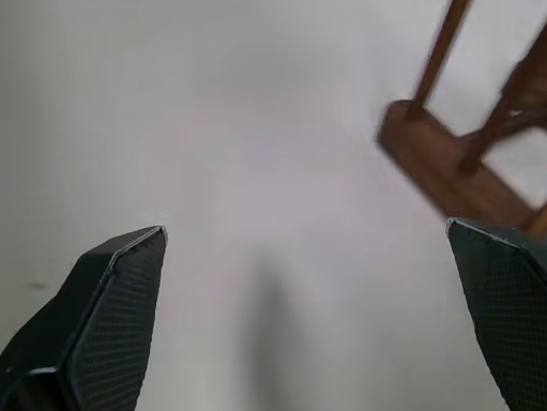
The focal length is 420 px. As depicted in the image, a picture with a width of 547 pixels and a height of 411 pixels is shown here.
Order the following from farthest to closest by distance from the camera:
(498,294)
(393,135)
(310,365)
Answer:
(393,135) → (310,365) → (498,294)

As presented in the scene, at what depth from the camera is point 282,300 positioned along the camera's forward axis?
175 mm

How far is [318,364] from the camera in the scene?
159 mm

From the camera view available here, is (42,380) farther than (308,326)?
No

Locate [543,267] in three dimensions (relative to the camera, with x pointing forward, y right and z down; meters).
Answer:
(0.069, 0.044, 0.010)

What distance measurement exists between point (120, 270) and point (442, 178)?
0.17m

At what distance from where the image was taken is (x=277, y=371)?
157mm

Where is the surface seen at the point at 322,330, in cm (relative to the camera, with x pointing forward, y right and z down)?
(16.7, 2.0, 5.0)

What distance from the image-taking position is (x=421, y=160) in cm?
21.6

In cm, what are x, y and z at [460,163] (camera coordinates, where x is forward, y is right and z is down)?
(20.6, 9.1, -2.1)

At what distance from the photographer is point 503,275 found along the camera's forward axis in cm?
7.9

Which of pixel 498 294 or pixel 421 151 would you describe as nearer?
pixel 498 294

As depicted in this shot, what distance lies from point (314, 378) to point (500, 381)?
86 millimetres

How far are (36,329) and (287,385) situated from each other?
0.371 ft

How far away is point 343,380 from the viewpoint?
15.4cm

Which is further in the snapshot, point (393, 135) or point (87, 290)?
point (393, 135)

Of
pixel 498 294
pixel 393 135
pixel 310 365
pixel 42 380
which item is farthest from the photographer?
pixel 393 135

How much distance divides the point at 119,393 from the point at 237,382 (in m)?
0.09

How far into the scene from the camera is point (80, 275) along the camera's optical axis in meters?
0.07

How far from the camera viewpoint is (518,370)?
0.07 meters

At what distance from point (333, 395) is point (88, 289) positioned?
0.372 ft

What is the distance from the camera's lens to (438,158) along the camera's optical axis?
0.691ft
